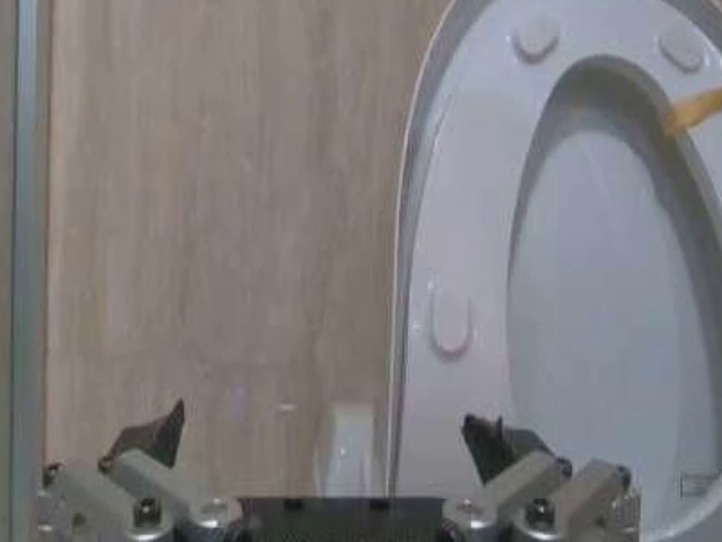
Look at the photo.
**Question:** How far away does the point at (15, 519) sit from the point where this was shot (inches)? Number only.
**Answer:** 27.7

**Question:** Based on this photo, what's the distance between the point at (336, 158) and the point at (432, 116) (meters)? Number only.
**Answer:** 0.296

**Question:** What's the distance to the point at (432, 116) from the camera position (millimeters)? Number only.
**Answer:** 509

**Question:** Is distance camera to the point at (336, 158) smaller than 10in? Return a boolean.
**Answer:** false

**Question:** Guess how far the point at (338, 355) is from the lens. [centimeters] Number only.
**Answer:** 79.4

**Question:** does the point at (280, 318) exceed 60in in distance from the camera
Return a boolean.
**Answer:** false

